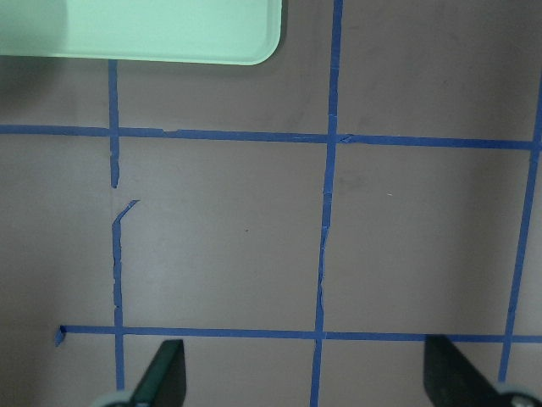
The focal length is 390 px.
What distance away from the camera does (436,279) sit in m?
0.47

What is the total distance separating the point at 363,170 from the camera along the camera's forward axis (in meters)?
0.45

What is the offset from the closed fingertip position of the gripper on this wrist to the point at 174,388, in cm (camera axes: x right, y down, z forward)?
(-4.5, 0.4, -2.9)

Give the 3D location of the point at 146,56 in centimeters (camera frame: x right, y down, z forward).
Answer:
(-13.6, -16.0, 42.3)

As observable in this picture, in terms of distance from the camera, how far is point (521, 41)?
0.43 meters

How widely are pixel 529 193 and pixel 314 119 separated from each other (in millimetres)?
269

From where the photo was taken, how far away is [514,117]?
445mm

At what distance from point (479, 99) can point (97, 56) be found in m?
0.42

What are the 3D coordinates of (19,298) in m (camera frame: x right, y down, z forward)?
(-0.303, 0.111, 0.468)

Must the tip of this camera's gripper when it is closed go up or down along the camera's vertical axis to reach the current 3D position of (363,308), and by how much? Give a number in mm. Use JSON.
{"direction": "down", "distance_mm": 68}

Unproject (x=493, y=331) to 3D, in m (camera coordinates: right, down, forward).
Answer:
(0.275, 0.158, 0.488)

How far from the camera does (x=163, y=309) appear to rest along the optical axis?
474mm

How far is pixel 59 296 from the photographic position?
1.537 feet

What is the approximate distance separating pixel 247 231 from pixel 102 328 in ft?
0.70

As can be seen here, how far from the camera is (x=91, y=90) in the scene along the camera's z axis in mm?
431

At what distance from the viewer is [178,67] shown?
0.43 m

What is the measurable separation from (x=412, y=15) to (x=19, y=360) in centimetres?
61.2

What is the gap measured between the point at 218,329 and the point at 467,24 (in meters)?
0.45

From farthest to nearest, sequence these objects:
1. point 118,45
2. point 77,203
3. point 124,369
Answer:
point 124,369 → point 77,203 → point 118,45

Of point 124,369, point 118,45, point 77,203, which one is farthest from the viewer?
point 124,369

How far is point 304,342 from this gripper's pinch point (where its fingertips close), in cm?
34.4

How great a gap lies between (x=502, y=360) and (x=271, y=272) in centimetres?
31.6

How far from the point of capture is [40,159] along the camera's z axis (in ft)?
1.45

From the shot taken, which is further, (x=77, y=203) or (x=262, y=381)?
(x=262, y=381)

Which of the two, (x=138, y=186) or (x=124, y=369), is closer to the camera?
(x=138, y=186)

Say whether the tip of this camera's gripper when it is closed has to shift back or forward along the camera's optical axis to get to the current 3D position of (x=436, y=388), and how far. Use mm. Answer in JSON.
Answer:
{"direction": "back", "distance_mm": 26}

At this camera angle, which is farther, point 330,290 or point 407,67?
point 330,290
